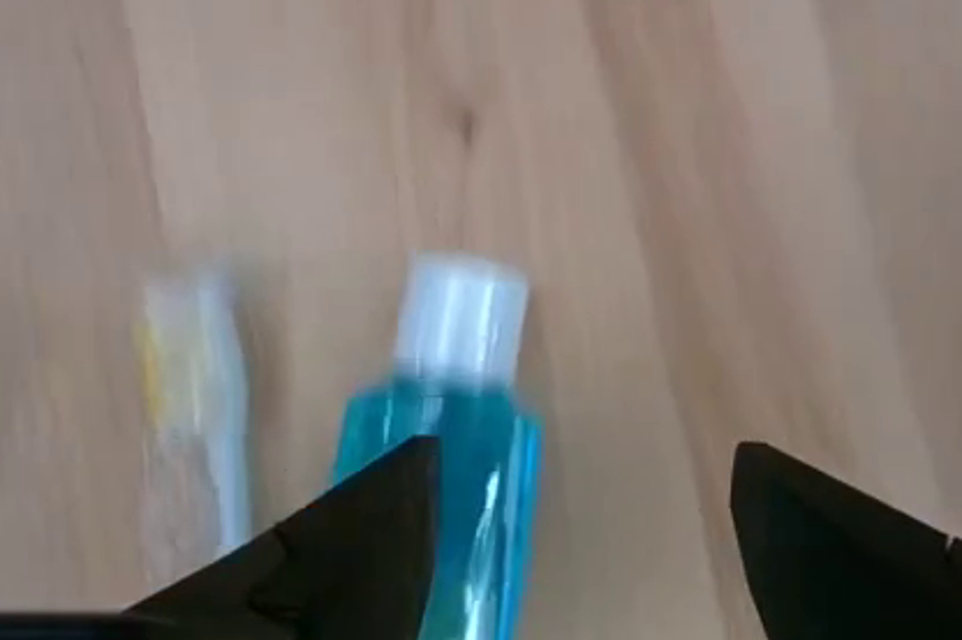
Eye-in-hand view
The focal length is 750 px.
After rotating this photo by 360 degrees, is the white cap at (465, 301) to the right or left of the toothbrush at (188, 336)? right
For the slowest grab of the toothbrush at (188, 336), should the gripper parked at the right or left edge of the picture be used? right
